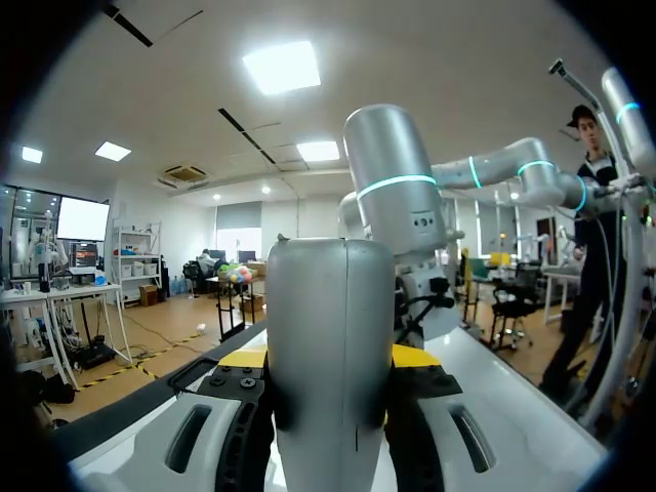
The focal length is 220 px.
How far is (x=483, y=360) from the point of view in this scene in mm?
340

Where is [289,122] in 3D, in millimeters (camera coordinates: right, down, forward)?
(-542, -1627, 2304)

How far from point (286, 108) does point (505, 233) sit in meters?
5.215

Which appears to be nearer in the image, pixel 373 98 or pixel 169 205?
pixel 373 98

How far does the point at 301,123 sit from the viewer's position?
92.68 inches

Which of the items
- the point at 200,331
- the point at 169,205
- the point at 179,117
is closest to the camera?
the point at 179,117

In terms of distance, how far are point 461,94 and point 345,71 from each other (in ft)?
4.031

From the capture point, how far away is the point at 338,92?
1.775 m

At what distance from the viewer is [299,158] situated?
340.7cm

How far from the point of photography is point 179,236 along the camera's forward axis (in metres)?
4.359

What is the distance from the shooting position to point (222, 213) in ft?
16.917

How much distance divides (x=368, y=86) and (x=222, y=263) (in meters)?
4.572

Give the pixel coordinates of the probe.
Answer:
(328, 339)

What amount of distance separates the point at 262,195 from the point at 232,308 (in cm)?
346.7

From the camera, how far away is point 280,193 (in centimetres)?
484.9

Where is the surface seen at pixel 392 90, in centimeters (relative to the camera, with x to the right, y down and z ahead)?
(59.4, -165.0, 168.5)

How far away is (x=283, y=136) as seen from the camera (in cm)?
264.8

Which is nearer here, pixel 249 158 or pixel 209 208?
pixel 249 158
